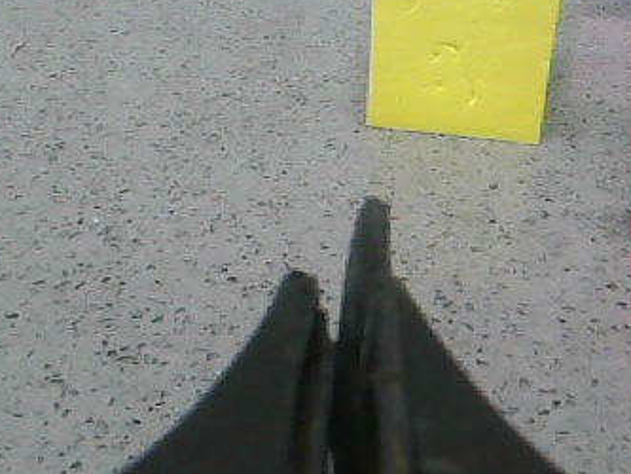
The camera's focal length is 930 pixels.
Which one is deeper in the image, the point at (x=385, y=194) or the point at (x=429, y=355)?
Answer:
The point at (x=385, y=194)
Which one is deeper in the image, the point at (x=63, y=260) or the point at (x=82, y=23)?
Answer:
The point at (x=82, y=23)
Which one is deeper in the image, the point at (x=438, y=287) or the point at (x=408, y=192)?
Answer:
The point at (x=408, y=192)
So how far away from us is the point at (x=36, y=429) in this picture (cm)?
Answer:
21cm
